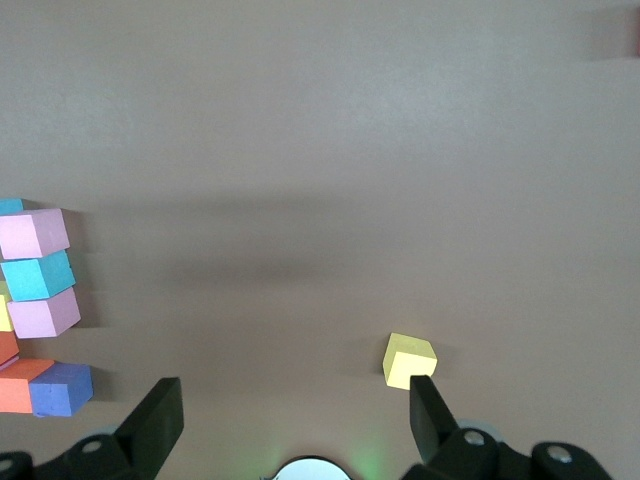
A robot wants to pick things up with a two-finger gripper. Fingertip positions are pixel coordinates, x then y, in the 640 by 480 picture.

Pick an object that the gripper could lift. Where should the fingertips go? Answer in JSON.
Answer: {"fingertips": [[380, 368], [437, 353]]}

